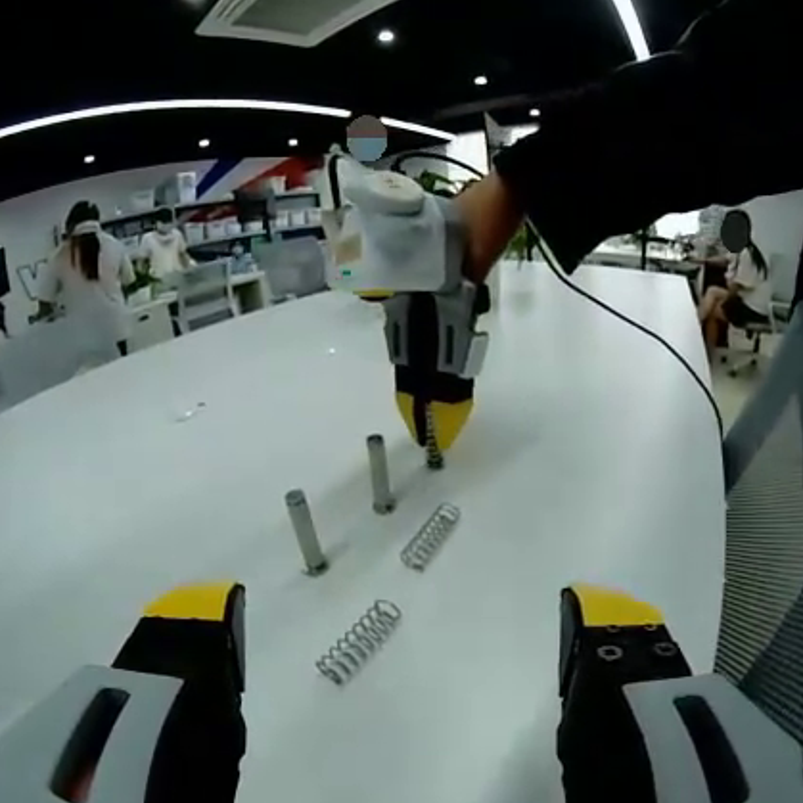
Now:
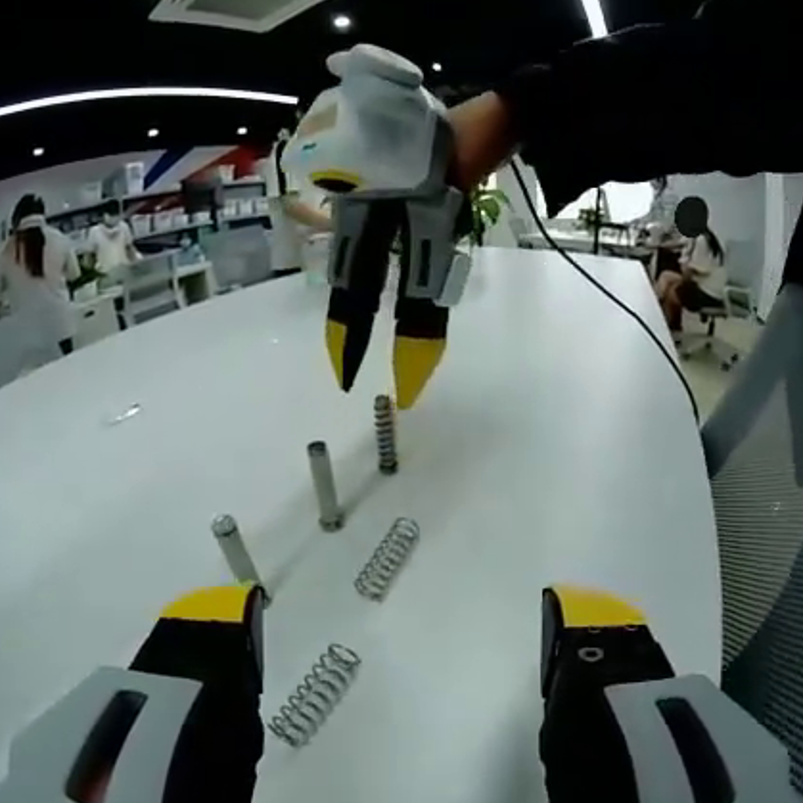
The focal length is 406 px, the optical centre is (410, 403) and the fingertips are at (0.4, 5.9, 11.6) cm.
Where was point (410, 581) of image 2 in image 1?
[450, 556]
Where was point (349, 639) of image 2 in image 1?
[393, 597]
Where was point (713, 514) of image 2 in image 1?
[726, 517]
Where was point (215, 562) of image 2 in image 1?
[278, 534]
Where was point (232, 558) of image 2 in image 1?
[299, 526]
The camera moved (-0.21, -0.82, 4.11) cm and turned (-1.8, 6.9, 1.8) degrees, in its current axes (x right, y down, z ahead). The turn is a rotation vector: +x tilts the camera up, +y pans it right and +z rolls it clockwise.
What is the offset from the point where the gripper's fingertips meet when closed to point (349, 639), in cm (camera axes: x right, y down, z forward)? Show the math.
In image 1: (393, 597)
Lens distortion: too large to triangulate
Depth by eye ≈ 16.9 cm
Right of the camera ≈ -2.9 cm
Down from the camera ≈ 11.3 cm
Offset = (right, down, depth) − fingertips = (-2.9, 11.3, 16.9) − (0.4, 5.9, 11.6) = (-3.3, 5.4, 5.3) cm
Would closing now pinch that exact spot? no
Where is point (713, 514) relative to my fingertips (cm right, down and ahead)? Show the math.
In image 1: (726, 517)
Lens distortion: too large to triangulate
Depth by eye ≈ 21.4 cm
Right of the camera ≈ 20.9 cm
Down from the camera ≈ 7.7 cm
Offset = (right, down, depth) − fingertips = (20.9, 7.7, 21.4) − (0.4, 5.9, 11.6) = (20.5, 1.8, 9.8) cm
Would closing now pinch that exact spot? no
